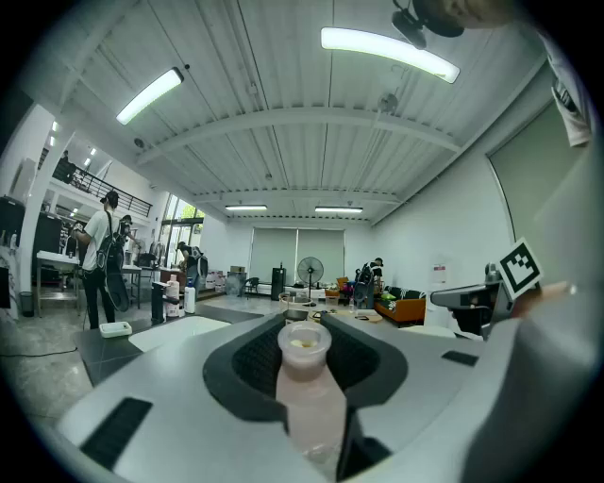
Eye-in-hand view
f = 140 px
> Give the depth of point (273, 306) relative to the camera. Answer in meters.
About 4.066 meters.
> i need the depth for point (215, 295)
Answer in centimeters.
435.6 centimeters from the camera.
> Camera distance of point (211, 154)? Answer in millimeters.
Estimated at 2169 millimeters.
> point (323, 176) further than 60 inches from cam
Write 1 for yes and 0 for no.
1
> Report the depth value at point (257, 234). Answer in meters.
Approximately 5.639 meters.
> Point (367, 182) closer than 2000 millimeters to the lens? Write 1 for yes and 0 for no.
0
